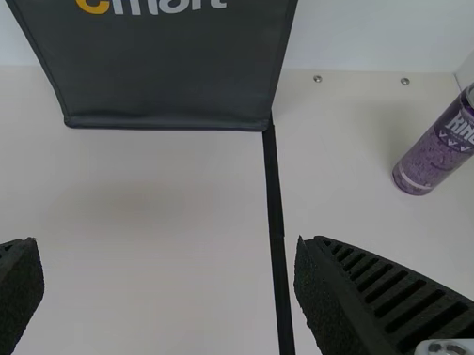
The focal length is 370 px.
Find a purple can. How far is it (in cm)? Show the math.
Pixel: (448, 140)
Edge pixels: (434, 123), (471, 156)
Apparent size = √((471 − 434)² + (156 − 123)²) = 50 px
True size ≈ 5.5 cm
Distance = focal length × true size ÷ apparent size = 370 × 5.5 ÷ 50 = 40.7 cm
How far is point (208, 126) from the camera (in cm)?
53.3
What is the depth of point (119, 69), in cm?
44.9
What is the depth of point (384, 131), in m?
0.547
